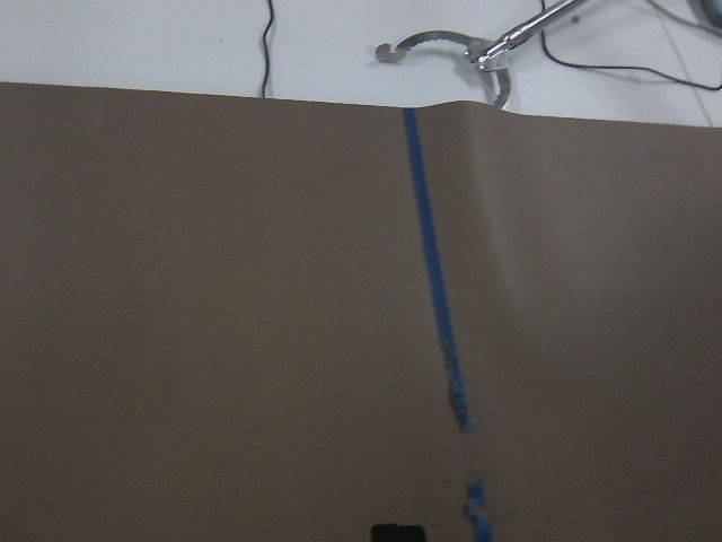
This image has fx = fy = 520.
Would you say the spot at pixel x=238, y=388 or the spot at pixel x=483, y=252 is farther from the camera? spot at pixel x=483, y=252
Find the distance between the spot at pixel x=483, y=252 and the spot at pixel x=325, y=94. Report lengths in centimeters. 28.1
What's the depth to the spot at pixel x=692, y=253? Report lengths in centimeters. 40.0
